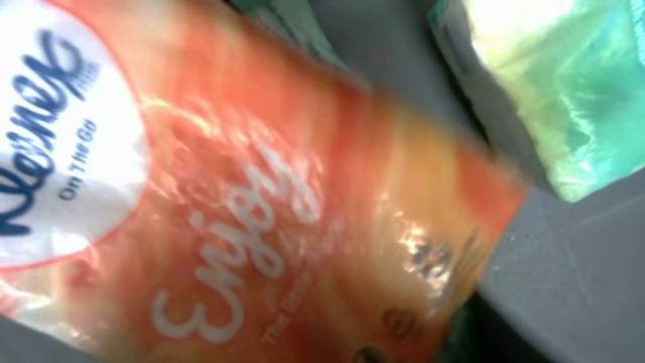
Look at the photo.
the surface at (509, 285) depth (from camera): 9.9cm
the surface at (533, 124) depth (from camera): 6.4cm
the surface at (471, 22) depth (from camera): 6.2cm
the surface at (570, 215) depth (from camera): 9.3cm
